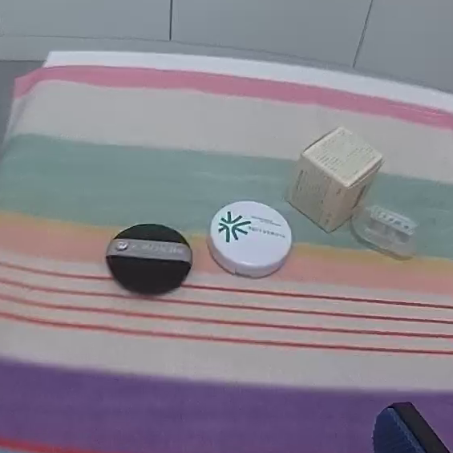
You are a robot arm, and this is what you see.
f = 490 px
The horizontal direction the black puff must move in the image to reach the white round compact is right.
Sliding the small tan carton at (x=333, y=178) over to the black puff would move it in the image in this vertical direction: down.
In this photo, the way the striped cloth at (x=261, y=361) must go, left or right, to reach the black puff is left.
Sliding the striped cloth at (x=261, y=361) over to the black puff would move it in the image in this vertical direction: up.
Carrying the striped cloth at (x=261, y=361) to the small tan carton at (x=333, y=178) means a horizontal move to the right in the frame.
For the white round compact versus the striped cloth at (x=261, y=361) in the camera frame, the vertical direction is up.
